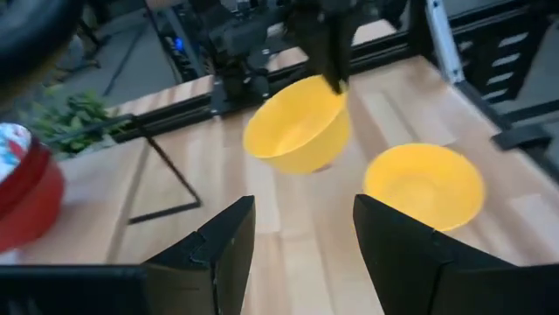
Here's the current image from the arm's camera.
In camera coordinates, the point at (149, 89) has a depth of 266.0 cm.
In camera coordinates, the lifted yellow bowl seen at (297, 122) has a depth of 33.9 cm.
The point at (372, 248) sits 9.0 cm from the camera.
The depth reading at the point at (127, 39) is 389.4 cm.
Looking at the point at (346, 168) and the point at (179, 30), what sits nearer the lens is the point at (346, 168).
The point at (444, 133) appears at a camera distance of 40.3 cm.
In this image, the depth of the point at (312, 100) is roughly 32.5 cm.
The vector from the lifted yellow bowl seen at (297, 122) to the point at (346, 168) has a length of 11.7 cm.
